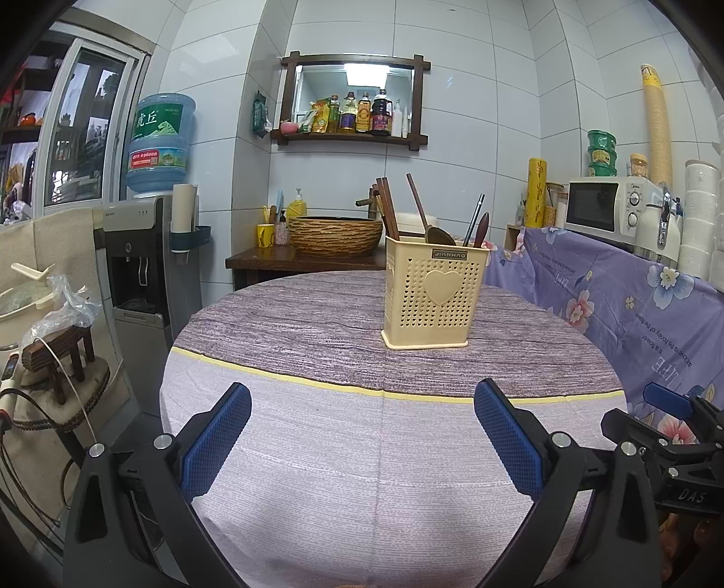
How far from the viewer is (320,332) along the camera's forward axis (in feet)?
1.379

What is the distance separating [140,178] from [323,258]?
77.5 cm

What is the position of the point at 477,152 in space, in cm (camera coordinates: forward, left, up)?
(120.6, -59.8, 78.6)

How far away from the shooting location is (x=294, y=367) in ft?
1.091

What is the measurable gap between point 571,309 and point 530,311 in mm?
366

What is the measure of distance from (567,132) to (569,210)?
47.1 cm

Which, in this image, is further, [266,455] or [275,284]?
[275,284]

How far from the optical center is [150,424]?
89.8cm

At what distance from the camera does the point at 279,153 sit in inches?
48.37

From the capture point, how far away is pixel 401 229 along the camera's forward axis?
0.894 metres

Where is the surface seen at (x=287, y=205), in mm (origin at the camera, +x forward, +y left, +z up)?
(1314, 385, 496)

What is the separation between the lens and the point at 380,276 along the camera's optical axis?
778 millimetres

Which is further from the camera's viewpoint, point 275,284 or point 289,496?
point 275,284

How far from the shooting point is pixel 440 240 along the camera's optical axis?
13.89 inches

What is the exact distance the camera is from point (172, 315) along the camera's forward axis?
84.5cm

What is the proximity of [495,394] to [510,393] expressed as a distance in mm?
255

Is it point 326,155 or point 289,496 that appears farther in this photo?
point 326,155

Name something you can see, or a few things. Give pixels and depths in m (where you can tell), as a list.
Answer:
- microwave (606, 206)
- round table (316, 452): 0.209 m
- woven basin (335, 235): 0.950 m
- water dispenser (140, 253)
- cream perforated utensil holder (432, 296): 0.371 m
- wooden spoon (423, 217)
